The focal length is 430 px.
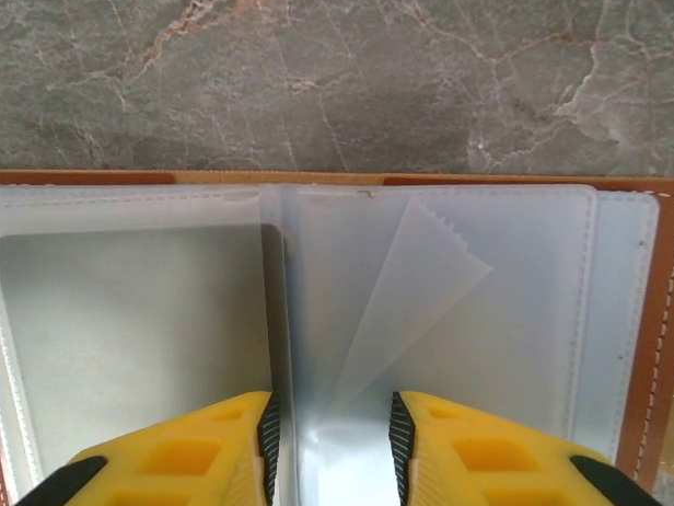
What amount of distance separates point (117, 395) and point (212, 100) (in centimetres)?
6.6

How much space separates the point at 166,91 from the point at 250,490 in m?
0.077

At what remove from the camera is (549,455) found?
0.064 m

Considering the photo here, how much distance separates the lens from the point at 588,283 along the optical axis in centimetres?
8.0

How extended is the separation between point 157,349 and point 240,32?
0.066 m

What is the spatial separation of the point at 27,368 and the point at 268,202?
0.066 metres

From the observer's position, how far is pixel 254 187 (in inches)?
3.20

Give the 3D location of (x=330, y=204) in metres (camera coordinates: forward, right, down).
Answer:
(0.080, -0.001, -0.009)

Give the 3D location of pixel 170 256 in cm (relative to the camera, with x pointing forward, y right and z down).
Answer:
(8.3, -3.3, 0.1)

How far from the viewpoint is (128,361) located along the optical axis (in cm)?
8.9

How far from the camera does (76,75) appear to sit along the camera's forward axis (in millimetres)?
90

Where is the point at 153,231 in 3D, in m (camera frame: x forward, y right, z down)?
(0.082, -0.035, -0.004)

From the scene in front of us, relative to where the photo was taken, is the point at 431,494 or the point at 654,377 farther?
the point at 654,377

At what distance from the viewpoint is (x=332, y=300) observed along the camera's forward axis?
0.279 feet

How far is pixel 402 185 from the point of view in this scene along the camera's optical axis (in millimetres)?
79

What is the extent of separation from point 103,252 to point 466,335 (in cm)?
7.3

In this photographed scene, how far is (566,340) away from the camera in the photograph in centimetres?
8.3

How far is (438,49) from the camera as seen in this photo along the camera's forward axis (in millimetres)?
79

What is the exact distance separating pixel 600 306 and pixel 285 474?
76mm

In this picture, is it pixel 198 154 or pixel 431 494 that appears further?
pixel 198 154
